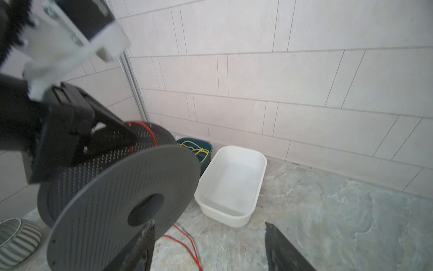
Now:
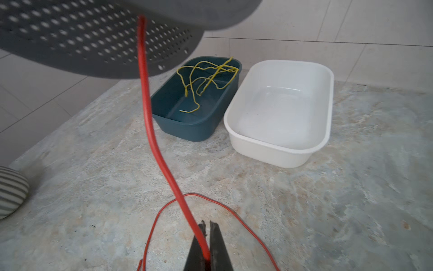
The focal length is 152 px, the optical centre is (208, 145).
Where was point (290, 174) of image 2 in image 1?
[237, 232]
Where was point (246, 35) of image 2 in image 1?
[219, 124]
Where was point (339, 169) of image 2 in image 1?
hidden
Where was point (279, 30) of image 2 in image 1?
[239, 125]
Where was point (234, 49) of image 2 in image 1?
[211, 132]
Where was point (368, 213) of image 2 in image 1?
hidden
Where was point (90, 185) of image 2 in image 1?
hidden
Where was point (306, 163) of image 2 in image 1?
[249, 224]
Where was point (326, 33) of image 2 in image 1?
[266, 131]
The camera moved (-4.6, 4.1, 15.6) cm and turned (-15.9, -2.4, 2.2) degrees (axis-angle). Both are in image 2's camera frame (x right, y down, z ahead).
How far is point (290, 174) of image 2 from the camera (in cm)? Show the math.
Same point in image 1: (237, 232)
Lens distortion: small, but non-square pixels can throw off triangulation
Depth ≈ 26.2 cm
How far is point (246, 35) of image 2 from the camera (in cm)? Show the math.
Same point in image 1: (219, 124)
Lens distortion: small, but non-square pixels can throw off triangulation
Depth ≈ 44.6 cm
